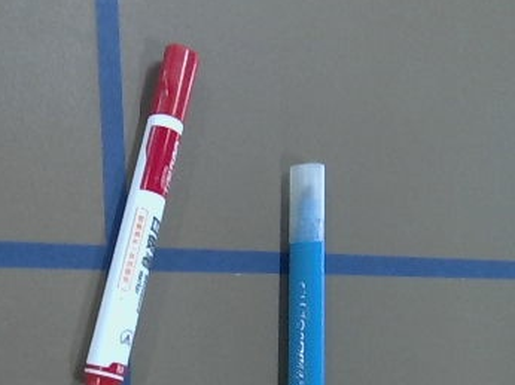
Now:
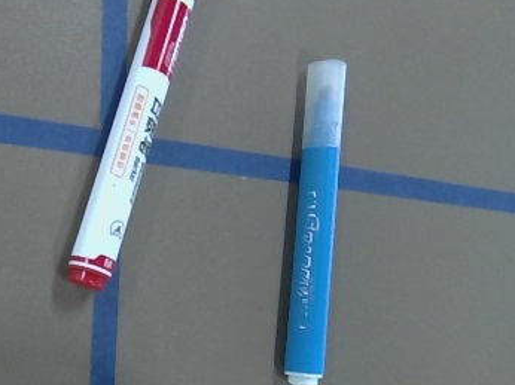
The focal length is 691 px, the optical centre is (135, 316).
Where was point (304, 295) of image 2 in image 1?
[300, 377]
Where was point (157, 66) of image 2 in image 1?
[153, 188]
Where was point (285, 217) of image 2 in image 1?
[278, 306]
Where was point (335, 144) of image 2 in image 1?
[319, 238]
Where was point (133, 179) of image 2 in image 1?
[138, 291]
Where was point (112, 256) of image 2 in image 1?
[123, 362]
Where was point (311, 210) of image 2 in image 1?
[302, 300]
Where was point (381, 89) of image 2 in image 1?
[359, 180]
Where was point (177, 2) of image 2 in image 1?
[168, 130]
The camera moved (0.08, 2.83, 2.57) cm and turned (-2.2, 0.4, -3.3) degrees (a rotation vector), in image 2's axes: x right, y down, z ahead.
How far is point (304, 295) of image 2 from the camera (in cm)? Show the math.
In image 1: (300, 377)
Lens distortion: small
Without the rotation = (300, 377) rotated by (2.2, -0.4, 3.3) degrees = (291, 359)
Disparity in y = 359 - 295 = 64 px
Pixels from centre = 359 - 316 = 43 px
Depth = (focal length * move down - pixels from centre * move ahead) / disparity = (691 * 2.83 - 43 * 2.57) / 64 = (1955.53 - 110.51) / 64 = 1845.02 / 64 = 28.8 cm
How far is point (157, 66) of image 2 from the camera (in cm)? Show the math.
In image 1: (153, 188)
Lens distortion: small
Without the rotation = (153, 188) rotated by (2.2, -0.4, 3.3) degrees = (156, 162)
Disparity in y = 162 - 66 = 96 px
Pixels from centre = 162 - 316 = -154 px
Depth = (focal length * move down - pixels from centre * move ahead) / disparity = (691 * 2.83 - (-154) * 2.57) / 96 = (1955.53 - (-395.78)) / 96 = 2351.31 / 96 = 24.5 cm
